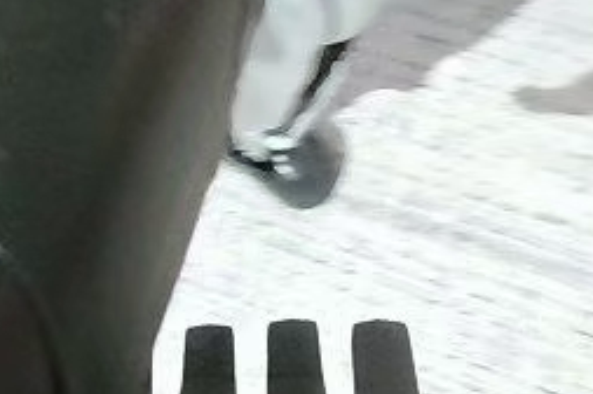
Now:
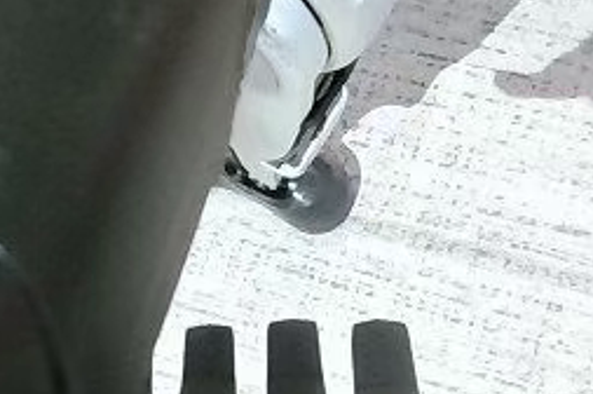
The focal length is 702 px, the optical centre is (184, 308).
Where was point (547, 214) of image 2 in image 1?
[529, 201]
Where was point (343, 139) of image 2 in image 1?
[335, 116]
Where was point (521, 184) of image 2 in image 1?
[507, 169]
